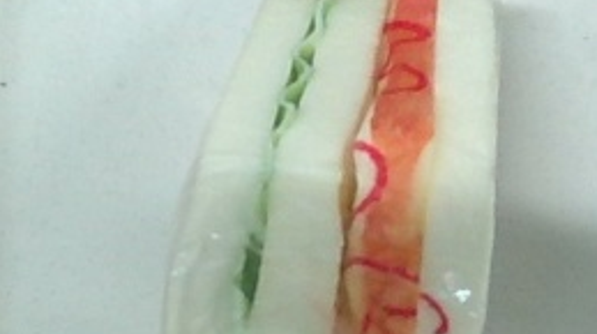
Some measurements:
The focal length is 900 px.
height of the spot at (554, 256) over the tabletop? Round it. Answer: 0 centimeters
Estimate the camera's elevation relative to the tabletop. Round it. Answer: 24 centimeters
